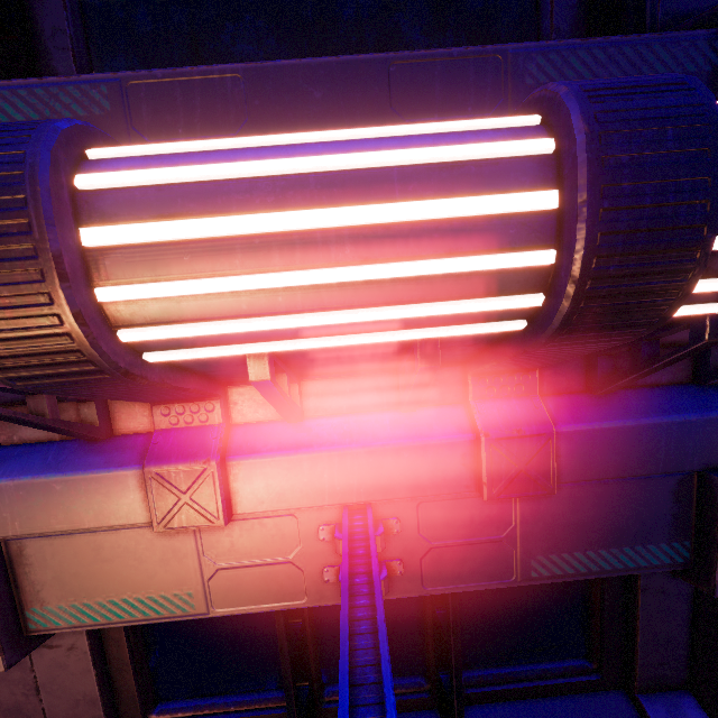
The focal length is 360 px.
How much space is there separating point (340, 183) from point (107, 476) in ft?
6.69

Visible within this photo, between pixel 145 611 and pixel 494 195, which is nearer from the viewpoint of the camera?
pixel 494 195

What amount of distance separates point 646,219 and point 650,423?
1.58 m

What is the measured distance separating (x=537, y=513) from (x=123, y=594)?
2521 mm

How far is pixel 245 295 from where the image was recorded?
1.12 metres

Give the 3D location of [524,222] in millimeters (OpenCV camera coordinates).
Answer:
(503, -414, 1091)

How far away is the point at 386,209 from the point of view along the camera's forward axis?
3.45 feet

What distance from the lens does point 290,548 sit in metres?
2.13

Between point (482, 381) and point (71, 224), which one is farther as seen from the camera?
point (482, 381)

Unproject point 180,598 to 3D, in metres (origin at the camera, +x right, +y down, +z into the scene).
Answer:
(-1.08, 1.44, 2.16)

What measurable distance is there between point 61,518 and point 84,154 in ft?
6.55

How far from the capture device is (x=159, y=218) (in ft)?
3.46

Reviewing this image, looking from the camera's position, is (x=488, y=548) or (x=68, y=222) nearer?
(x=68, y=222)

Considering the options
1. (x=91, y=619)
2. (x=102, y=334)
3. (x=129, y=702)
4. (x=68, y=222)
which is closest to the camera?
(x=68, y=222)

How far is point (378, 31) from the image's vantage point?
7.86 feet

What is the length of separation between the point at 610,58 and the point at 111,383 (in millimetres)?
2730

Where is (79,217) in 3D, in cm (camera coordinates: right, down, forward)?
(-82, -41, 105)

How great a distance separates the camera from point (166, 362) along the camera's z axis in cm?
146

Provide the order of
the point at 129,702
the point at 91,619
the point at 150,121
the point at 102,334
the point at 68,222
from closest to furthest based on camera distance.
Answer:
the point at 68,222 → the point at 102,334 → the point at 150,121 → the point at 91,619 → the point at 129,702

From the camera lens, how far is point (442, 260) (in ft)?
3.58

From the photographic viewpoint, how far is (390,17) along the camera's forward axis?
2.38m

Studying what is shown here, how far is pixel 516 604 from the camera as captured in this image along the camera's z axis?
3047mm

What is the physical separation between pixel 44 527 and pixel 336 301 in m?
2.26
